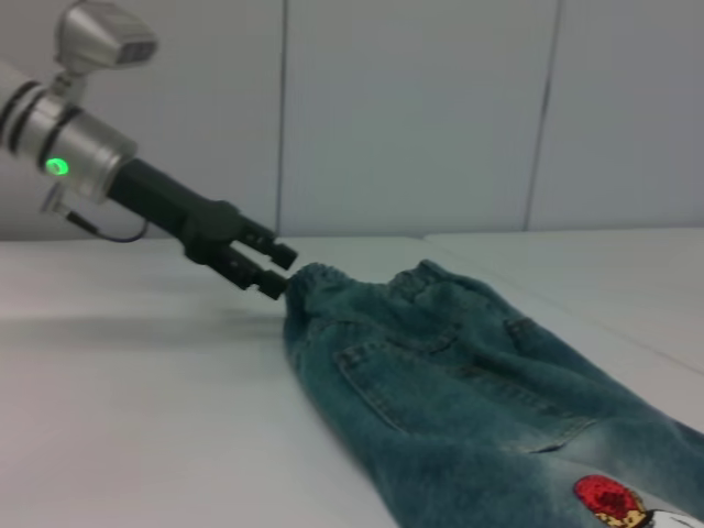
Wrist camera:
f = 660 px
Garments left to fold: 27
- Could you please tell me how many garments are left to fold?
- There are 27 garments left to fold.
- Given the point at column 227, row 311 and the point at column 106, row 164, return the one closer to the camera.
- The point at column 106, row 164
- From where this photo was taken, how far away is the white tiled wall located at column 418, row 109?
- Roughly 0.863 m
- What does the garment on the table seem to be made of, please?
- It seems to be made of blue denim.
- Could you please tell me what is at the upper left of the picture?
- A robot arm with a gripper
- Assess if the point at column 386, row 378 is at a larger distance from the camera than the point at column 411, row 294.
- Nope
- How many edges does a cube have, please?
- Twelve edges
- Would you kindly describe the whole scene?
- A silver and black robot arm with a two-fingered gripper reaches in from the left toward a piece of blue denim clothing lying on a white surface. The clothing has pockets and a colourful red, yellow and white design near the bottom right. Behind it is a pale wall with dark vertical seams.
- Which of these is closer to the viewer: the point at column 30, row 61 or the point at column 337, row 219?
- The point at column 30, row 61
